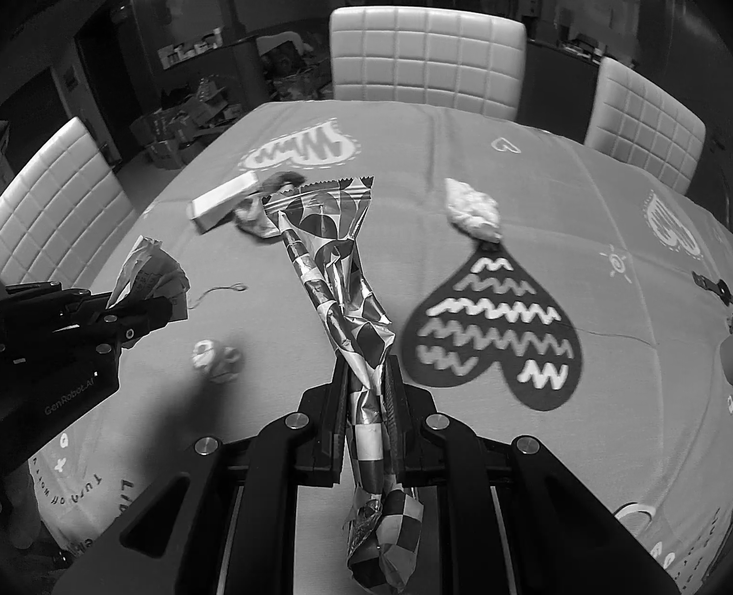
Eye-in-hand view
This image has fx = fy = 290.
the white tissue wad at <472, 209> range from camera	23.7 cm
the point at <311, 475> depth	6.1 cm
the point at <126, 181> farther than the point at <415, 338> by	181.7 cm
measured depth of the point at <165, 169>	196.1 cm
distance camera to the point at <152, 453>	15.8 cm
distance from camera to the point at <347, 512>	14.2 cm
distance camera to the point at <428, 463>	6.2 cm
